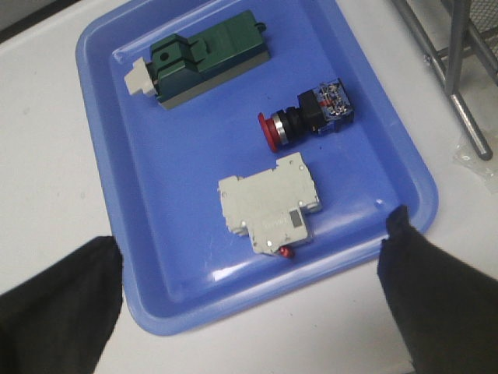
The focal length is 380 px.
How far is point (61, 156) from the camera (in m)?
0.424
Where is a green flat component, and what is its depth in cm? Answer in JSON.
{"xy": [203, 56], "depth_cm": 36.6}
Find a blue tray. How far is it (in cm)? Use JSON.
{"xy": [156, 256], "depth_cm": 35.1}
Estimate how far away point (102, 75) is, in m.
0.416
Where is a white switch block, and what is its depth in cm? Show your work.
Position in the image: (268, 204)
Endpoints: (227, 225), (317, 192)
Apparent size = √((317 - 227)² + (225 - 192)²) = 96 px
Physical size ≈ 7.6 cm
Depth = focal length × physical size / apparent size = 380 × 7.6 / 96 = 30.1 cm
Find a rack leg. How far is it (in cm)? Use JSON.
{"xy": [454, 66], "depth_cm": 28.4}
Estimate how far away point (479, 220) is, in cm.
29.4
